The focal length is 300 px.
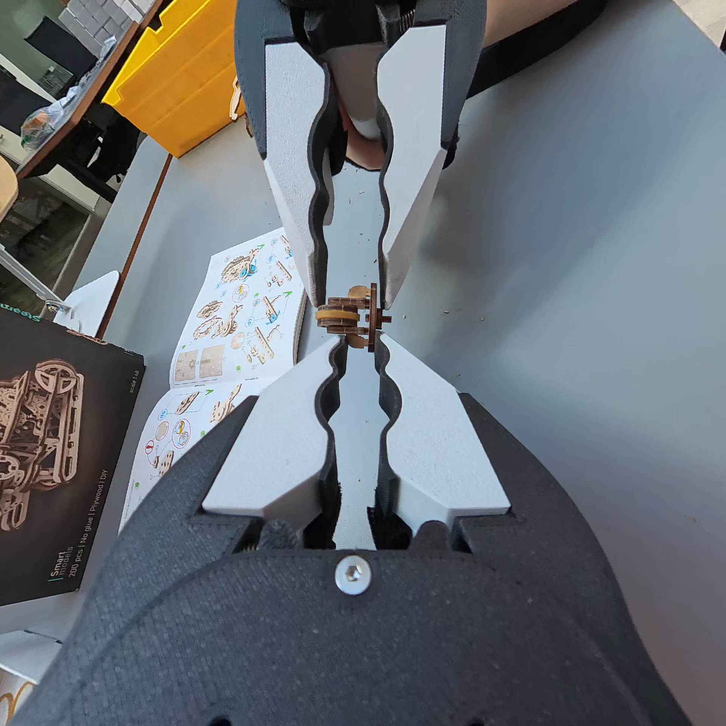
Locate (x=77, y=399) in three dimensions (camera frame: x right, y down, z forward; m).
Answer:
(-0.238, 0.030, 0.254)

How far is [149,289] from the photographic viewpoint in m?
0.376

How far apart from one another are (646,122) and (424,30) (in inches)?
5.66

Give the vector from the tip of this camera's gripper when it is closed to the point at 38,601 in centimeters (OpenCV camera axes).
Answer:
(-26.8, 21.1, 9.9)

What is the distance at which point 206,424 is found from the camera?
0.220m

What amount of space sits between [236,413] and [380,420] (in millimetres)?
98

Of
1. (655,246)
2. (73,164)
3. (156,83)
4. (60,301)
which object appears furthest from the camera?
(73,164)

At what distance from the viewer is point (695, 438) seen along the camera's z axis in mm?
113

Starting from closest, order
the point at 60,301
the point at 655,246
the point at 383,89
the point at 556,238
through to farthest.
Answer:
the point at 383,89 → the point at 655,246 → the point at 556,238 → the point at 60,301

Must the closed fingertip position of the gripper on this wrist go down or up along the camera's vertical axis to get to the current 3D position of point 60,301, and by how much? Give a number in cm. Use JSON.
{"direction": "up", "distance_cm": 7.5}

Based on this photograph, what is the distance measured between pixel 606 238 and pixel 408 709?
197 millimetres

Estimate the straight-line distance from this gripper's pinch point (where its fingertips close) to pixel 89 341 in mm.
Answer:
270

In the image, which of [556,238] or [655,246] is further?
[556,238]

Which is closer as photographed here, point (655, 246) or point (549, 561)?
point (549, 561)

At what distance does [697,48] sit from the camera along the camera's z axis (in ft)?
0.554

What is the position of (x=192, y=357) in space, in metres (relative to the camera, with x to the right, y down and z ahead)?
(-0.149, -0.004, 0.267)

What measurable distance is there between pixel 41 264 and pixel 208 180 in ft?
16.962

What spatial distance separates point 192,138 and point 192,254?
0.871 feet

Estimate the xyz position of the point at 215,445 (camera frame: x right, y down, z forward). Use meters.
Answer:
(-0.038, 0.021, 0.079)

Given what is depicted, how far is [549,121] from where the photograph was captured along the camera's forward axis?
0.196m

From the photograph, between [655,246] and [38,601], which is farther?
[38,601]

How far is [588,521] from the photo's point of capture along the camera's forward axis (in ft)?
0.387

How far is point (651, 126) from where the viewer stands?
16.4 centimetres

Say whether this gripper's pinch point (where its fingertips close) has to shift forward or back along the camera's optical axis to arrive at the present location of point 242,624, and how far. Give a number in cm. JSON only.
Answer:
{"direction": "back", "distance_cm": 10.8}

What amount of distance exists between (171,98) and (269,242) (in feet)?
1.107

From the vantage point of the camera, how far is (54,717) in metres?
0.040

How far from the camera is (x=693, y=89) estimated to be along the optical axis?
0.161m
